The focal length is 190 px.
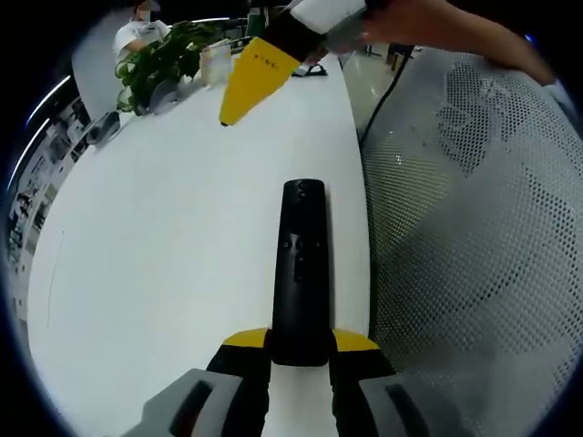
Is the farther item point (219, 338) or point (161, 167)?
point (161, 167)

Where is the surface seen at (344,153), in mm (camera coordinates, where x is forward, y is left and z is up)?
(211, -51, 93)

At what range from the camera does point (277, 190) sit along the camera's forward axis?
184 millimetres

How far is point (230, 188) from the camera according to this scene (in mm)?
186

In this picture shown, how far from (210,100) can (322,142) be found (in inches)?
11.91

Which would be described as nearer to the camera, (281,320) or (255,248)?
(281,320)

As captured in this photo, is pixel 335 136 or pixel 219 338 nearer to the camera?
pixel 219 338

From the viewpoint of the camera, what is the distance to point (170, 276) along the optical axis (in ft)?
0.461

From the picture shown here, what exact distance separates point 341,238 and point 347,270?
28 millimetres

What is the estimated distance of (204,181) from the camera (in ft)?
0.630

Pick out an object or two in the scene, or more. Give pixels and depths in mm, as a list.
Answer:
- white table (164, 264): 146 mm
- black remote control (301, 264): 122 mm

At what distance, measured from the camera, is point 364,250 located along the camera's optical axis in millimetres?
152

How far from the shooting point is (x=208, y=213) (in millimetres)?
171

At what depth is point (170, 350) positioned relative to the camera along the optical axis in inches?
4.30

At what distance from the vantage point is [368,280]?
0.461ft

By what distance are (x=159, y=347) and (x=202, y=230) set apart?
0.117 m

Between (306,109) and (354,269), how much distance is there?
0.862 ft

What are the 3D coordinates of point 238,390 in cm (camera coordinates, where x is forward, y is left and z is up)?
(4.9, 2.3, -5.7)
